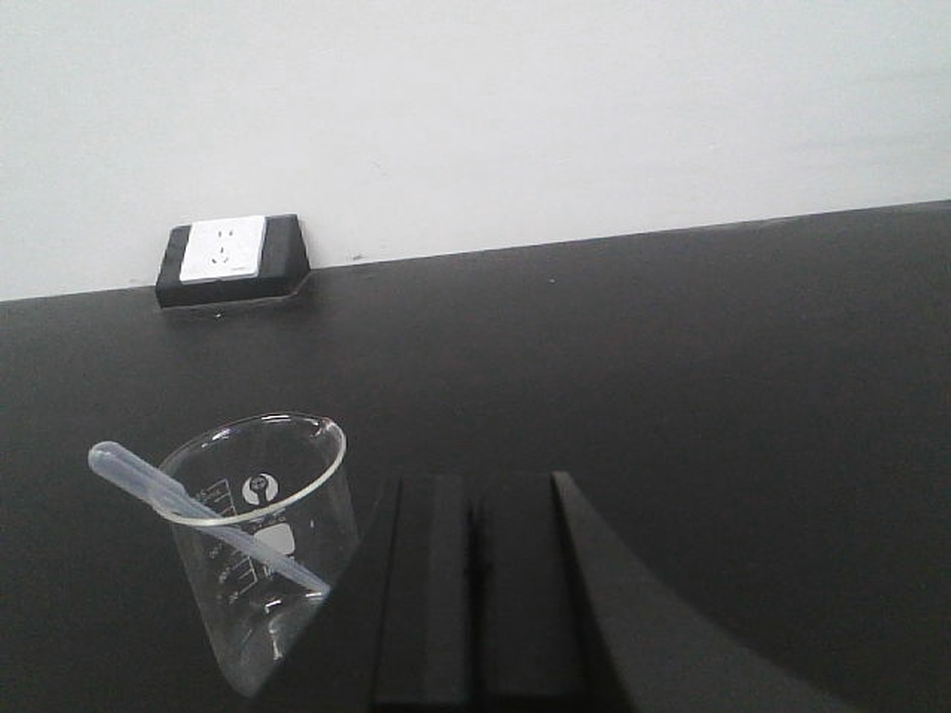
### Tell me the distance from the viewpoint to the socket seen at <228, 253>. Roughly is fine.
79 cm

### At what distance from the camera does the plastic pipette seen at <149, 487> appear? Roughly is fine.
26 cm

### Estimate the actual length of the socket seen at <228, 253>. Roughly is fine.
15 cm

